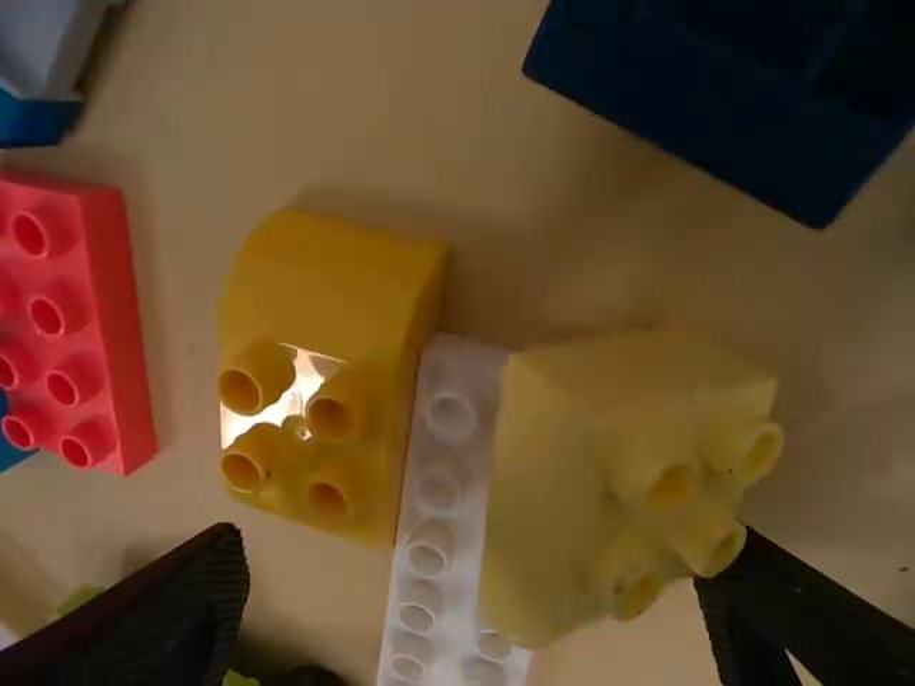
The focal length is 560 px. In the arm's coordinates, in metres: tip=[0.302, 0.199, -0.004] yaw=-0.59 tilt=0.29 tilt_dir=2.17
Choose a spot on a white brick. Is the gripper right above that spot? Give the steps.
White brick: at (445, 493)
Going straight down, the gripper lands at: (481, 528)
Offset right in the image: about -0.007 m
Offset up in the image: about 0.006 m
Image right, in the arm's axes = (cos(yaw), sin(yaw)) = (cos(-0.59), sin(-0.59)) = (0.831, -0.556)
Image up, in the arm's axes = (-sin(yaw), cos(yaw)) = (0.556, 0.831)
Move = offset right * image right + offset up * image up = -0.007 * (0.831, -0.556) + 0.006 * (0.556, 0.831) = (-0.002, 0.009) m
New position = tip + move = (0.302, 0.199) + (-0.002, 0.009) = (0.300, 0.208) m
Length of the move = sqrt((-0.002)^2 + 0.009^2) = 0.009 m
Lined up (within 0.02 m)? 0.009 < 0.02, so yes
